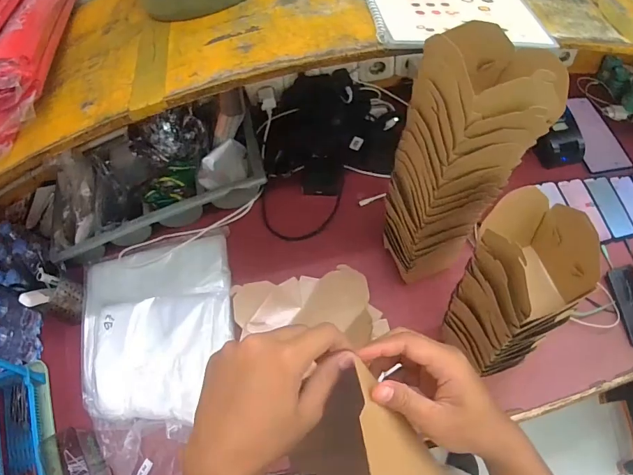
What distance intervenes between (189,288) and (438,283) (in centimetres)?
45.2

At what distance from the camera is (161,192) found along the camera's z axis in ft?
2.648

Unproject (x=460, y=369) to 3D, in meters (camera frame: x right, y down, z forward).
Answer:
(0.107, 0.096, 0.294)

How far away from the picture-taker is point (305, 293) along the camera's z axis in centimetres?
75.3

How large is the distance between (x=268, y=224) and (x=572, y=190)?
25.45 inches

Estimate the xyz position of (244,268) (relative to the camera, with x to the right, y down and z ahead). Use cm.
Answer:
(-13.6, 5.6, 80.1)

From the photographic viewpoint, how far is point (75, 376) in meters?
0.755

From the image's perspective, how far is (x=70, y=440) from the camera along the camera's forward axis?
2.229 feet

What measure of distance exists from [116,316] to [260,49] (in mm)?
553

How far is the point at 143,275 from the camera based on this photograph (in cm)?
79.2

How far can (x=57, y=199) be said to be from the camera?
0.857 meters

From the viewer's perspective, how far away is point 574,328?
0.667m

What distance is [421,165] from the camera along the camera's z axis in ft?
1.572

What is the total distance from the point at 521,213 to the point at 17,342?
0.934 meters

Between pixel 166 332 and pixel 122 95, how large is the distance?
16.96 inches

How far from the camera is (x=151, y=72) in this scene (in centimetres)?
48.9

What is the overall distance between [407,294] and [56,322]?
28.72 inches

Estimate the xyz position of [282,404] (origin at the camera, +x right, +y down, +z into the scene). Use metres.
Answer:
(-0.023, 0.106, 0.259)
